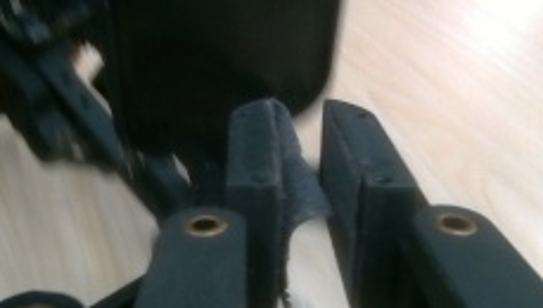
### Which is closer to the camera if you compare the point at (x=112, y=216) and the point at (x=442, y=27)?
point at (x=112, y=216)

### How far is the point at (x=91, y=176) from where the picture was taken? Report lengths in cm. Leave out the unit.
26.7

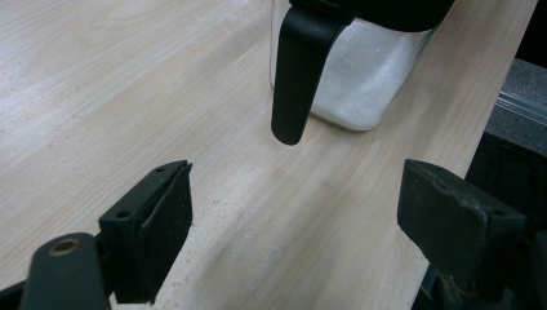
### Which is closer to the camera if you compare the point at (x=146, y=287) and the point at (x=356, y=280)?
point at (x=146, y=287)

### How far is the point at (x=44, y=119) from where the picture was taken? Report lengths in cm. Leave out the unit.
16.0

